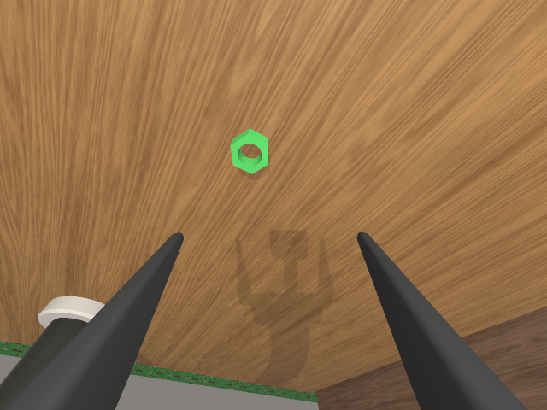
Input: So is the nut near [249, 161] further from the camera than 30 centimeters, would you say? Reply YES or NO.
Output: NO
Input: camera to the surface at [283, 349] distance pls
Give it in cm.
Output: The depth is 39.0 centimeters.
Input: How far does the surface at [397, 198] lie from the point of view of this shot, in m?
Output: The surface at [397, 198] sits about 0.186 meters away.
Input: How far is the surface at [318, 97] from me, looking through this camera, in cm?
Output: Approximately 13.7 centimeters.
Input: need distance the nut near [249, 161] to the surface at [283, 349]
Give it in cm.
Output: It's about 38.6 centimeters.
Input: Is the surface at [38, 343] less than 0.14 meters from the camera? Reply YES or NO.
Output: NO
